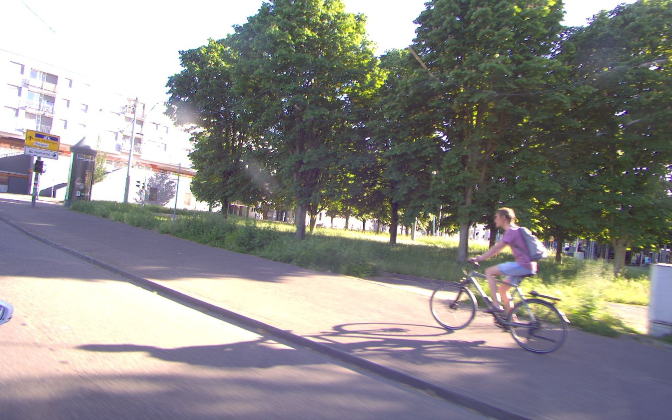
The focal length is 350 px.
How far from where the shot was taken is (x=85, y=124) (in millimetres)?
50064

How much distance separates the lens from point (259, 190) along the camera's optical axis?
21856 millimetres

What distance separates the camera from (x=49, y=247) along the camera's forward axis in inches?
362

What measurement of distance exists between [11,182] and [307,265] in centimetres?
5624

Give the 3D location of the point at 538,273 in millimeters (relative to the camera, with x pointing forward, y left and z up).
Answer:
(4746, -2763, -716)

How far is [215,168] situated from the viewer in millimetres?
23149

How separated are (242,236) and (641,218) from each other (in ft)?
58.1

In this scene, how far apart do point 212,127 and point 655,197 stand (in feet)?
81.7

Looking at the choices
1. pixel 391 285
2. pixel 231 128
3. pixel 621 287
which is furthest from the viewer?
pixel 231 128

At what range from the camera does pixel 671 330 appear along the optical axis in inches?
257

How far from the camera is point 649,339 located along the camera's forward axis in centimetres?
606

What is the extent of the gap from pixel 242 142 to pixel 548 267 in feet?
75.8

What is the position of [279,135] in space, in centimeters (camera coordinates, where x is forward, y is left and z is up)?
(1803, 304, 421)

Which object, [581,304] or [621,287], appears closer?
[581,304]

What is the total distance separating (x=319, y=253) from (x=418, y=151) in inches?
323

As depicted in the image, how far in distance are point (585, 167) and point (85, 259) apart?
1971 centimetres

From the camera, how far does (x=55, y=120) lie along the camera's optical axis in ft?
155

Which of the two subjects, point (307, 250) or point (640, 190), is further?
point (640, 190)

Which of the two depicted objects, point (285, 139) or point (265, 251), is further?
point (285, 139)

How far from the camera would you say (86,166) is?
25.9 metres

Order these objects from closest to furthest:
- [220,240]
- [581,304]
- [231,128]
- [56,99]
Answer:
1. [581,304]
2. [220,240]
3. [231,128]
4. [56,99]

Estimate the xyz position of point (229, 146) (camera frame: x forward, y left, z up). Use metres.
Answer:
(25.40, 7.94, 5.16)

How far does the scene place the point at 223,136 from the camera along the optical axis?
22.6 metres
